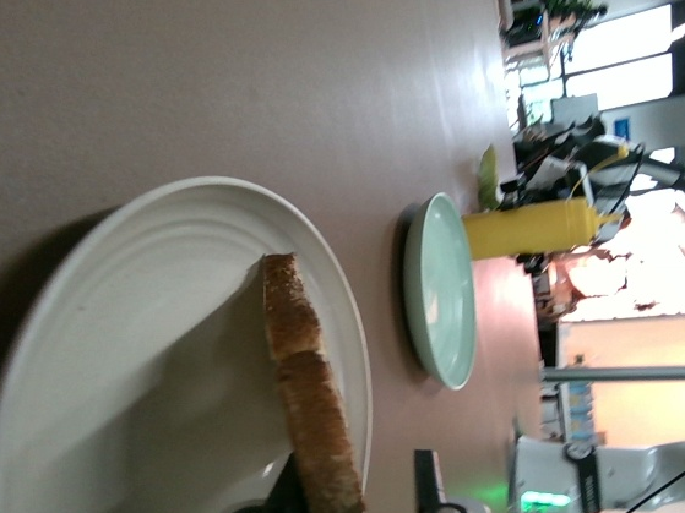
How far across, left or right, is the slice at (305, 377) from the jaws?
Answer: Left: 0.015 meters.
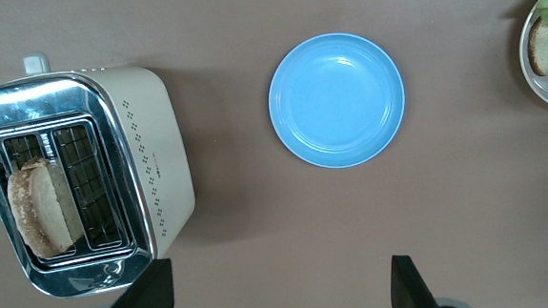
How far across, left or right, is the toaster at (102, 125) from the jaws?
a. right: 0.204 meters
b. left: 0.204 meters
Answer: b.
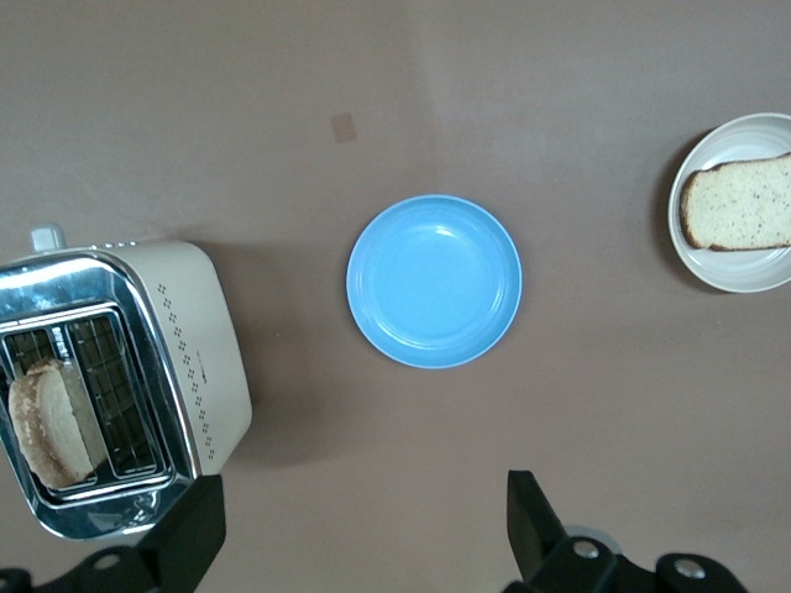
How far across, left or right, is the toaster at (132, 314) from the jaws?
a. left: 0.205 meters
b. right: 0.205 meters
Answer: a.
